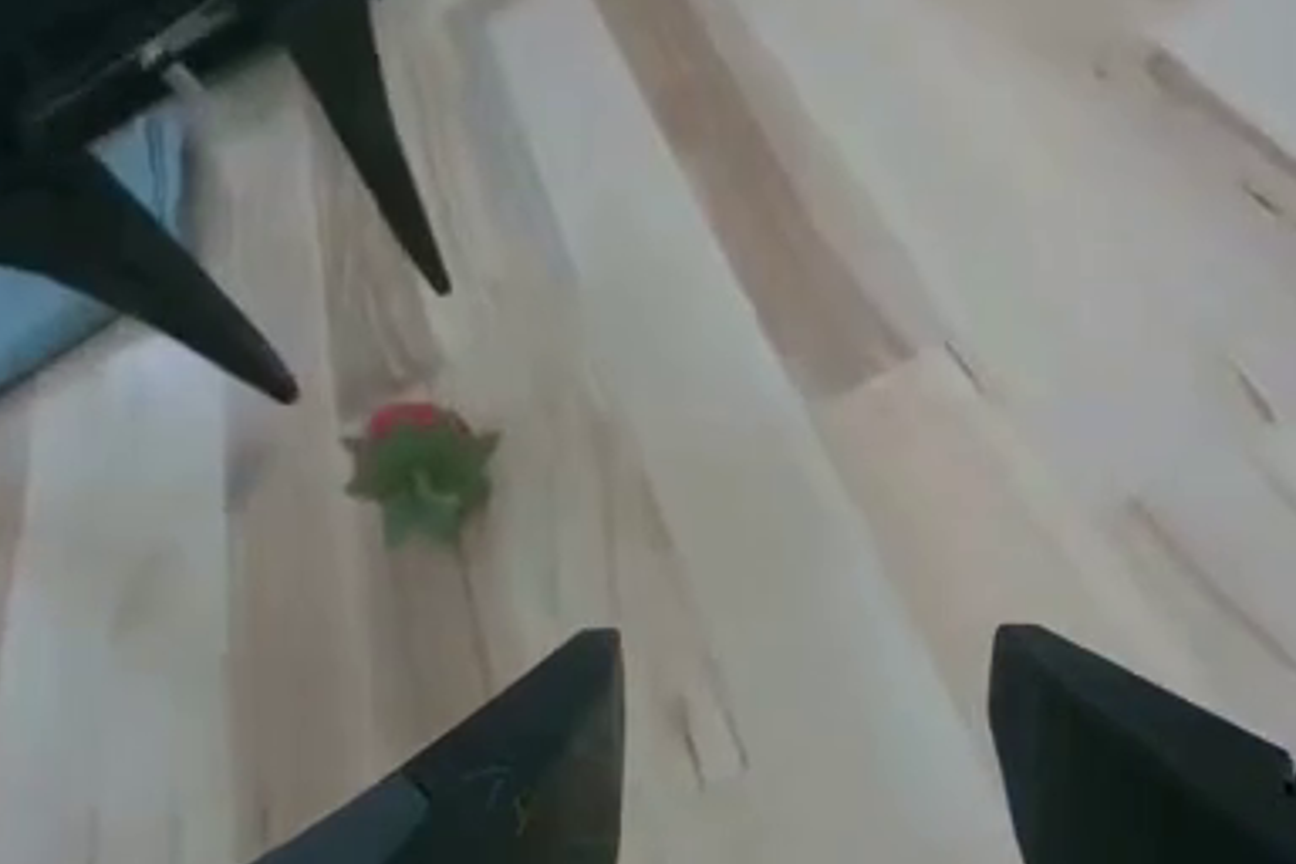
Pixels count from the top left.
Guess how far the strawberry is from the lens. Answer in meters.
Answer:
0.285 meters
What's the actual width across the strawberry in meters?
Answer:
0.034 meters
